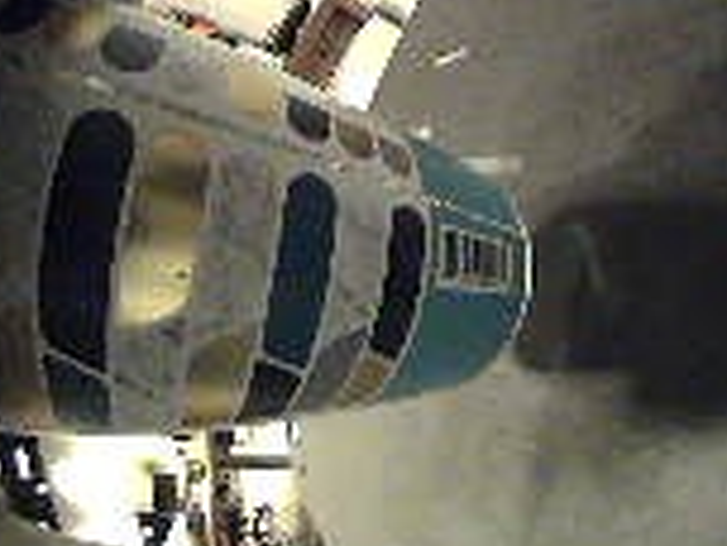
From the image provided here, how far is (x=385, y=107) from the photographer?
0.329 metres

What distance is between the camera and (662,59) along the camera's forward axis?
8.7cm

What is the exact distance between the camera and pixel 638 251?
0.088 m

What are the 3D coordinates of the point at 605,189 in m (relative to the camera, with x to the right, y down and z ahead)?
(0.082, -0.030, 0.103)

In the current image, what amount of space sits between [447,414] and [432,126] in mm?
180

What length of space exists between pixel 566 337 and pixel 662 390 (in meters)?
0.038

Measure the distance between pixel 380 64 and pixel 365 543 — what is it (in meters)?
0.896

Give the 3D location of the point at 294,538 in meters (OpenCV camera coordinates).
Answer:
(-0.662, 1.907, 2.391)

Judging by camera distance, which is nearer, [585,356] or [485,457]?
[585,356]

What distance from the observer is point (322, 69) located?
0.987 m

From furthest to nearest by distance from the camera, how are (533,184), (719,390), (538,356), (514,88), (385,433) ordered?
(385,433) > (514,88) > (533,184) > (538,356) > (719,390)

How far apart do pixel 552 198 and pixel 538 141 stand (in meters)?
0.033

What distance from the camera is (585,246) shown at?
4.19 inches

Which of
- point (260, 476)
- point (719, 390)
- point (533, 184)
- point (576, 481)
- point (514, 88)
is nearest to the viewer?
point (719, 390)

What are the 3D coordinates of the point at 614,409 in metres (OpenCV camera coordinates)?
(0.071, 0.043, 0.085)

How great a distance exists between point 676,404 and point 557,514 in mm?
57

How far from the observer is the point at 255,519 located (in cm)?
289.9

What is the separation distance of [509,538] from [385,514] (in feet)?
0.303

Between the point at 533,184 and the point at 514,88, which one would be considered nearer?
the point at 533,184

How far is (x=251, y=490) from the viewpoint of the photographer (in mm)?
3412

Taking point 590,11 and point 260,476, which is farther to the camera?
point 260,476

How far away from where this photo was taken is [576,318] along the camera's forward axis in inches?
4.11

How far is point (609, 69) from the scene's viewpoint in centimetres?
10.9
